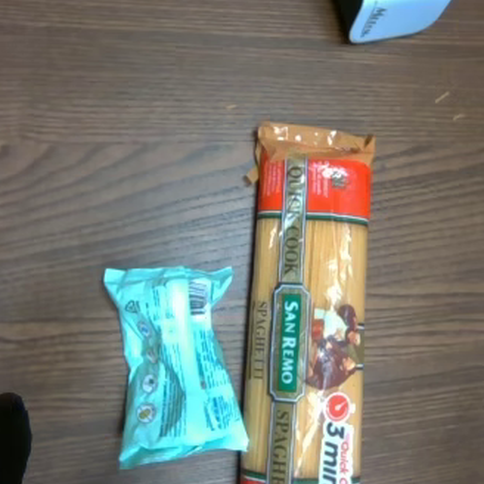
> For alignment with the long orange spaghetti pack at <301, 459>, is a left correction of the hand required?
nope
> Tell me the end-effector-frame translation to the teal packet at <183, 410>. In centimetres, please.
left 5.6 centimetres; down 15.3 centimetres; forward 15.9 centimetres
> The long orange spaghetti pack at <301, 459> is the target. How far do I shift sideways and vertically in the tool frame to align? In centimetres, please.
right 2.0 centimetres; down 18.7 centimetres
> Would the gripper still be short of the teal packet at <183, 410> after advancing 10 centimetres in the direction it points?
yep
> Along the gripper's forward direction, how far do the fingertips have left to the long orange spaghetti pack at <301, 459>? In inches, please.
5.9 inches
